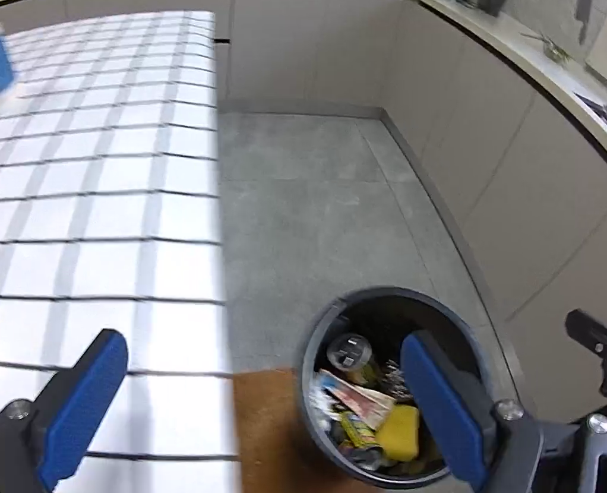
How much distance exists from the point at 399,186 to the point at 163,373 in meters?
1.63

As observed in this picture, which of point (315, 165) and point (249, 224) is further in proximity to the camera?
point (315, 165)

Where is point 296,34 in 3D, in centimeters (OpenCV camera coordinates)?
(-0.8, -99.4, 150.1)

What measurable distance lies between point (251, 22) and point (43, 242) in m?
1.60

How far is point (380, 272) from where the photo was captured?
4.318ft

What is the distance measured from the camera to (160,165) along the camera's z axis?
23.0cm

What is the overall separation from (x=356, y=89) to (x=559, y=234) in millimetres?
1310

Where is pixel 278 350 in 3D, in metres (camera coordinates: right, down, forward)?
(-0.070, 0.313, 1.065)

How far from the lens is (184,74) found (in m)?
0.32

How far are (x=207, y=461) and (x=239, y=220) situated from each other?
1259 millimetres

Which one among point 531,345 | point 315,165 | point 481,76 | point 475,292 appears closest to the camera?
point 531,345

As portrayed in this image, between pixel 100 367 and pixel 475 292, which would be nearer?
pixel 100 367

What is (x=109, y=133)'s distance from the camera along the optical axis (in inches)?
9.52

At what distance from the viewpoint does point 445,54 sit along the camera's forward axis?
130.0 cm

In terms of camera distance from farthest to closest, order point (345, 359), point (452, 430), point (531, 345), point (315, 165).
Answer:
point (315, 165) → point (531, 345) → point (345, 359) → point (452, 430)

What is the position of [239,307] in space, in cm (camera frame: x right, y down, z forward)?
(-20.2, 19.6, 112.7)

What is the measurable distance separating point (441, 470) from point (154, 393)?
12.48 inches

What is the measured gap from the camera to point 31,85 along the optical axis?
0.28 meters

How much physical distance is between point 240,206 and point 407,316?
3.407ft

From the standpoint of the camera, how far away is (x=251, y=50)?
5.014 ft

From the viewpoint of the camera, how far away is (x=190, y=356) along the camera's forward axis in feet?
0.51

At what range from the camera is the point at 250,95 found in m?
1.73

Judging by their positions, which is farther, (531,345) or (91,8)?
(91,8)
